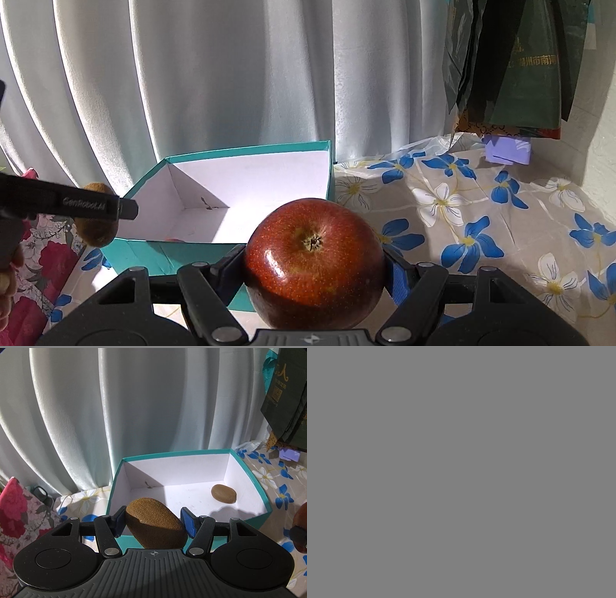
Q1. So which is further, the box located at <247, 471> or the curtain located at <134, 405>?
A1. curtain

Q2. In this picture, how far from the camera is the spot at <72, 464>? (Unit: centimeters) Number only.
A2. 34.6

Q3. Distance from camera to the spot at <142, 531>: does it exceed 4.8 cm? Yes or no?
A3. Yes.

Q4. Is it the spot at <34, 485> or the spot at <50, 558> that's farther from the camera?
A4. spot at <34, 485>

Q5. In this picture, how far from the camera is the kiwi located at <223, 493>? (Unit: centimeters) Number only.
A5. 32.2

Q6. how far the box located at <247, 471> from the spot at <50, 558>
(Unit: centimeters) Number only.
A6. 34.0

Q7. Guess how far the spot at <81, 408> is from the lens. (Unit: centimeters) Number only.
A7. 27.8

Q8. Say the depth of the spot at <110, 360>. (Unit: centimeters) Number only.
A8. 21.5

